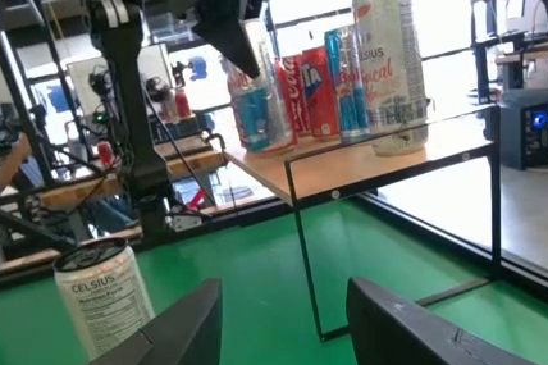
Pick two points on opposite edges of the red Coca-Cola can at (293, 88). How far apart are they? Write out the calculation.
Actual size ≈ 10.5 cm
Edge pixels: (289, 56), (299, 135)
Apparent size = sqrt((299 - 289)^2 + (135 - 56)^2) = 80 px
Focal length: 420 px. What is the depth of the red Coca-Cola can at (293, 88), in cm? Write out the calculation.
Depth = focal length * actual size / apparent size = 420 * 10.5 / 80 = 55.1 cm
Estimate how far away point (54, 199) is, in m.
1.634
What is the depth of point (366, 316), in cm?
9.2
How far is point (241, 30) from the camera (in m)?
0.414
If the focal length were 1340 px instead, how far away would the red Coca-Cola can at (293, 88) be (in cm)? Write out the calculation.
Depth = focal length * actual size / apparent size = 1340 * 10.5 / 80 = 175.9 cm
